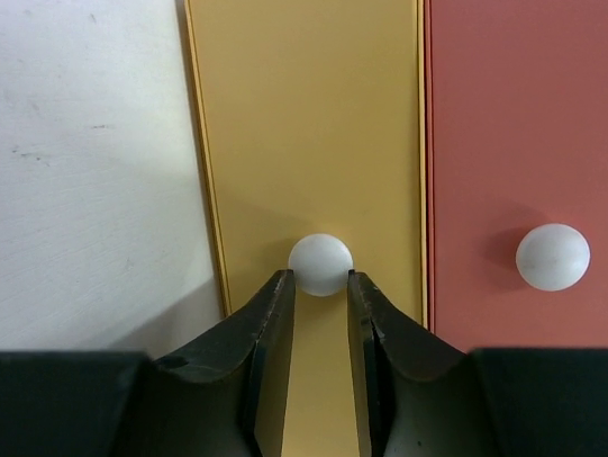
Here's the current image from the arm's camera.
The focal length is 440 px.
The camera sees the spot at pixel <483, 107> at a depth of 13.3 cm.
The scene depth at the spot at pixel <137, 350> is 11.0 cm.
In camera coordinates, the spot at pixel <19, 176> has a depth of 7.7 cm.
Relative to the camera, the spot at pixel <310, 150> sits at a depth of 14.2 cm.
The distance between the lens and the spot at pixel <551, 75> is 12.7 cm.
The estimated depth of the spot at pixel <56, 198> from the camera is 8.5 cm.
